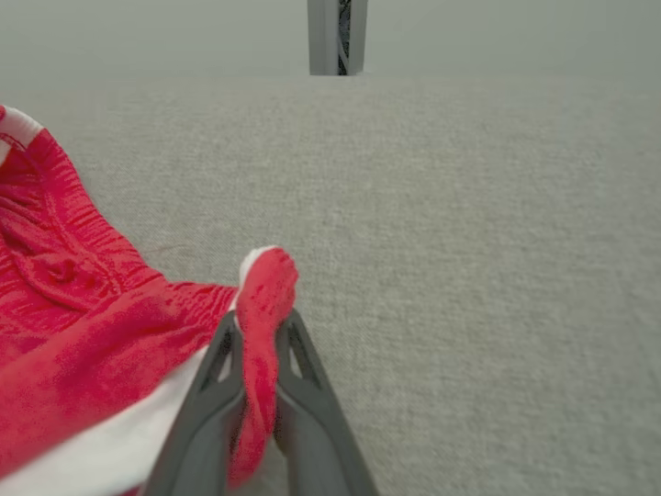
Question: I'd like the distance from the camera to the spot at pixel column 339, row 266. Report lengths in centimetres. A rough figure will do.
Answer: 16 centimeters

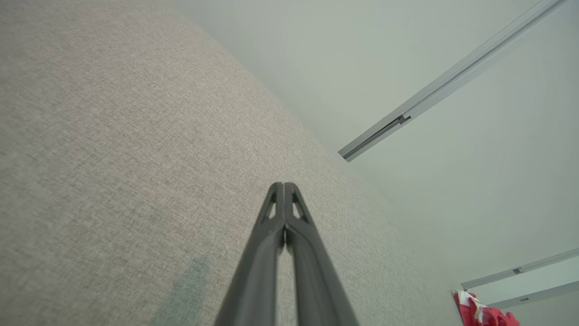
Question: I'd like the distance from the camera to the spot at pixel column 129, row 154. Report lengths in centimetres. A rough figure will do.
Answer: 15 centimeters

